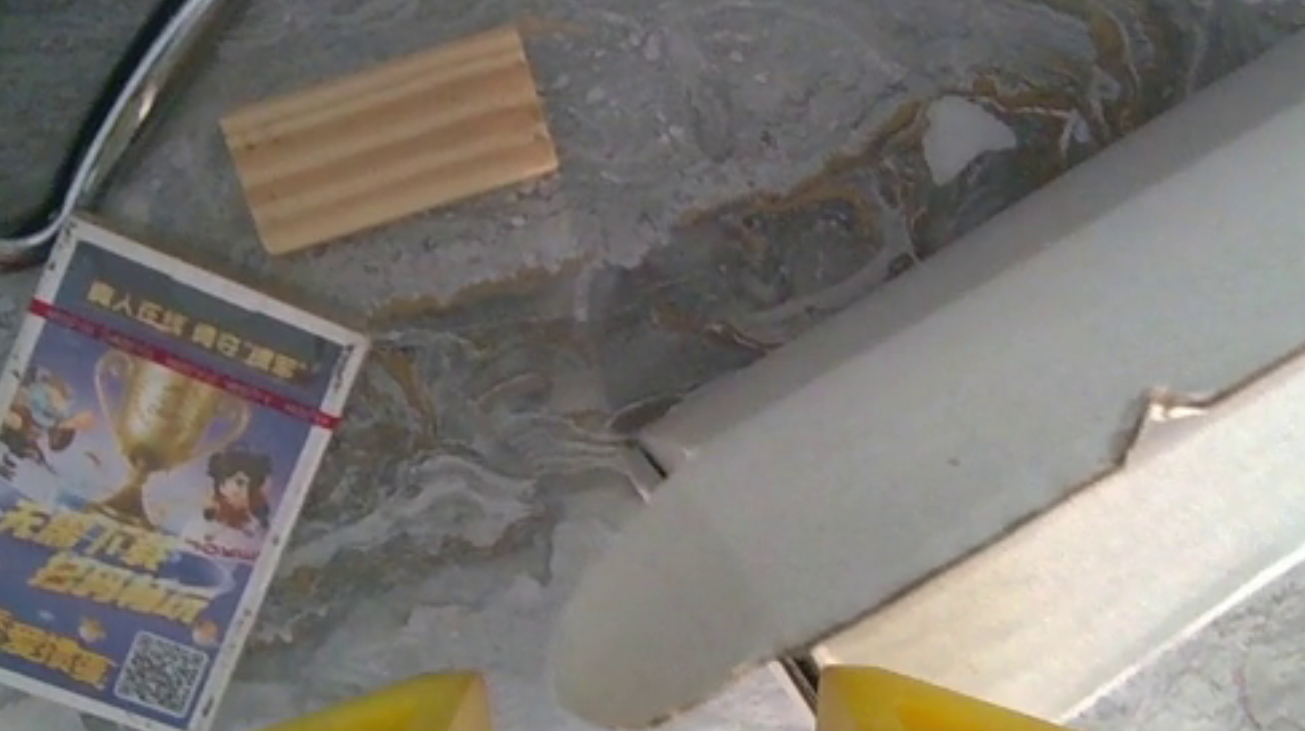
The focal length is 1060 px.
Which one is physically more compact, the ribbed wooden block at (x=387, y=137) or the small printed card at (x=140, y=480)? The ribbed wooden block
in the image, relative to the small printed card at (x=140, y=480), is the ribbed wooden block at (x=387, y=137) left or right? Right
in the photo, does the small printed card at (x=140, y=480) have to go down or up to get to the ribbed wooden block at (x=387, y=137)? Up
